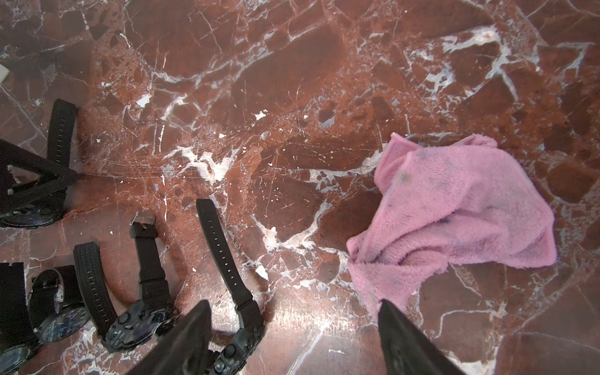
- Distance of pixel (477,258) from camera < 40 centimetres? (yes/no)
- Yes.
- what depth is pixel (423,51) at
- 21.8 centimetres.
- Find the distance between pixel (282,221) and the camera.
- 22.4 centimetres.
